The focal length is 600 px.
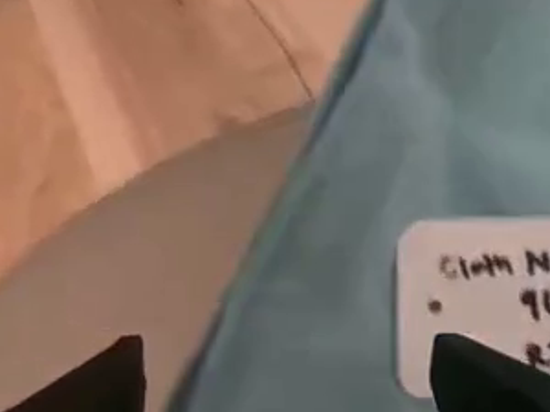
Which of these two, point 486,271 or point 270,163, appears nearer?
point 486,271

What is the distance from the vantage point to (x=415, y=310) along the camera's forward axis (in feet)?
0.493

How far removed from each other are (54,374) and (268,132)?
0.101 m

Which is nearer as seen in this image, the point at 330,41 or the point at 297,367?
the point at 297,367

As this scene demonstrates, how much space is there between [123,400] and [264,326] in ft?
0.258

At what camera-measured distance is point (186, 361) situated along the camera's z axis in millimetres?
162

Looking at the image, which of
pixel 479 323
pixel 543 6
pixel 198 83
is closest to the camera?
pixel 479 323

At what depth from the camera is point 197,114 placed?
0.208 m

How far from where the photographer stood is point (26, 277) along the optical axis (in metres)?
0.190

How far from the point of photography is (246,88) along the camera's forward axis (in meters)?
0.208

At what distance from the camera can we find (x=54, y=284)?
18.6 centimetres

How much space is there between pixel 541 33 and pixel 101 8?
16.9 centimetres

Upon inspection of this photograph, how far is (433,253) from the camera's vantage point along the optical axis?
156mm

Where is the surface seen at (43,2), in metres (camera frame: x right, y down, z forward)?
(-0.104, -0.090, 0.265)

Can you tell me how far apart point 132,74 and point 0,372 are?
0.118m

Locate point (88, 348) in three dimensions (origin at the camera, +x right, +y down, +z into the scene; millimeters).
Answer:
(-56, 43, 171)

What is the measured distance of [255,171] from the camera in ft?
0.620
